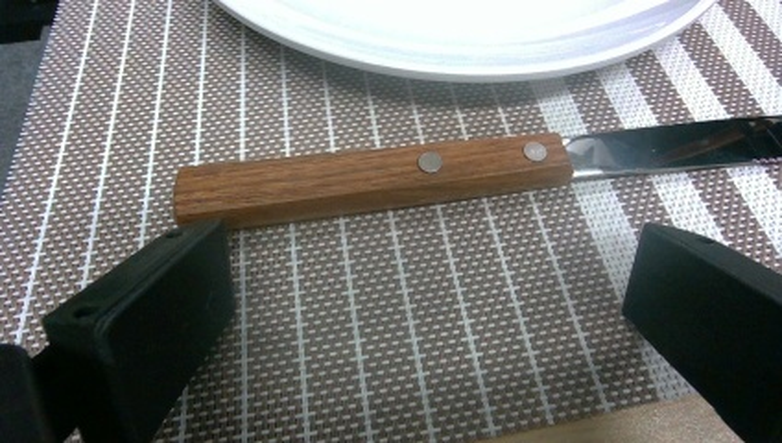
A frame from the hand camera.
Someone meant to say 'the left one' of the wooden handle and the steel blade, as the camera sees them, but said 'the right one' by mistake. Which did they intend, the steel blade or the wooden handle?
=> the wooden handle
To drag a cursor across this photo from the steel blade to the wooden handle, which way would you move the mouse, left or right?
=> left
